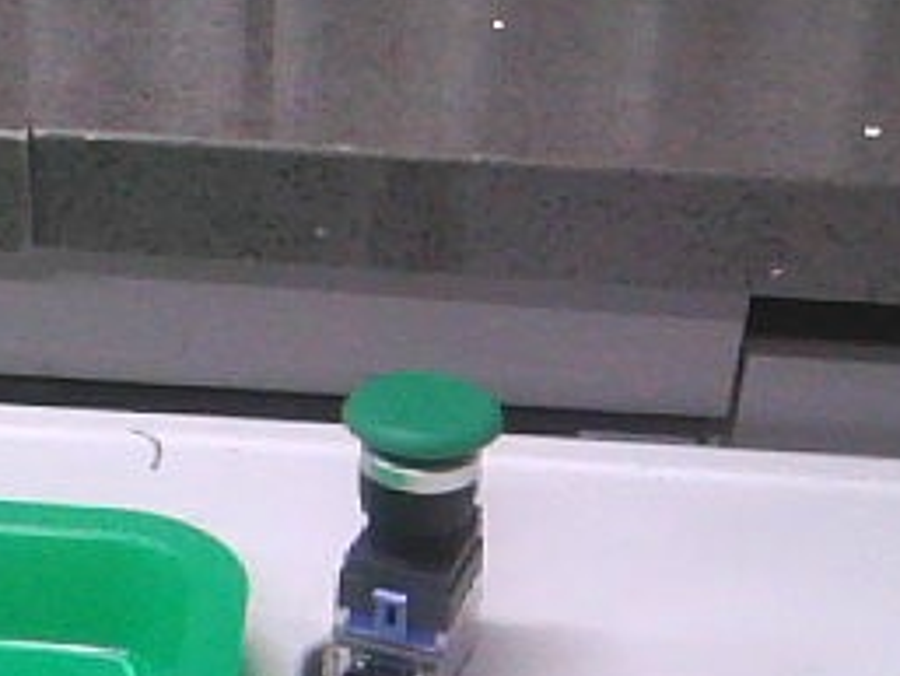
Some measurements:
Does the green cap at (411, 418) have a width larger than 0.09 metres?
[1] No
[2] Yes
1
